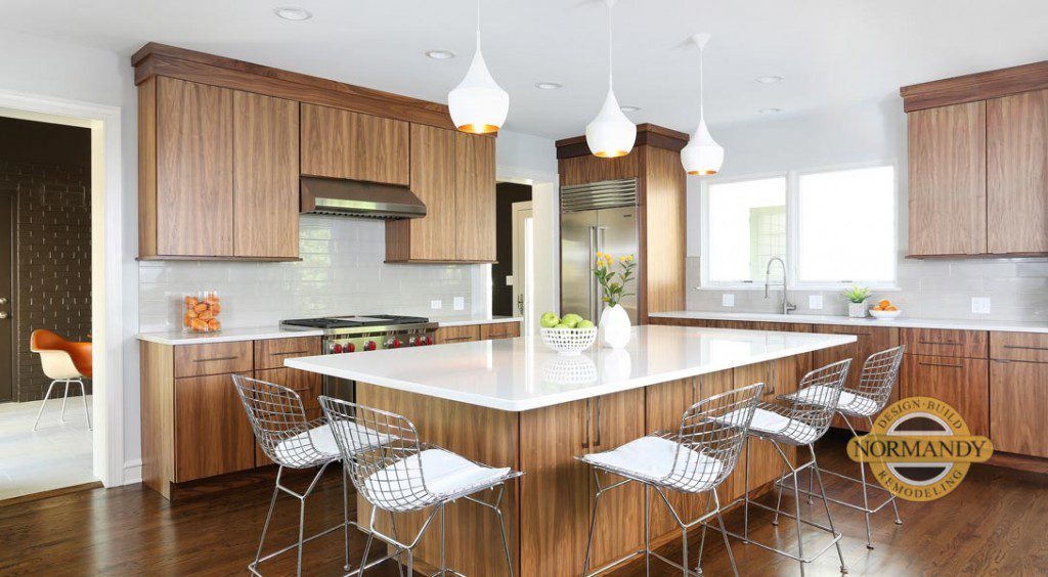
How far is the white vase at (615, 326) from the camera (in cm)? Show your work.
Edges: (616, 303), (616, 348)
Real size: about 19.9 cm
Size in the image = 348 - 303 = 45 px
Focal length: about 710 px
Depth = focal length * real size / size in the image = 710 * 19.9 / 45 = 314.0 cm
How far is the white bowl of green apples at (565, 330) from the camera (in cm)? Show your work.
Edges: (540, 332), (597, 332)
Real size: about 23.6 cm
Size in the image = 597 - 540 = 57 px
Depth = focal length * real size / size in the image = 710 * 23.6 / 57 = 294.0 cm
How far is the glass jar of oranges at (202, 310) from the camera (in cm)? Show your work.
Edges: (205, 291), (205, 333)
Real size: about 24.6 cm
Size in the image = 333 - 291 = 42 px
Depth = focal length * real size / size in the image = 710 * 24.6 / 42 = 415.9 cm
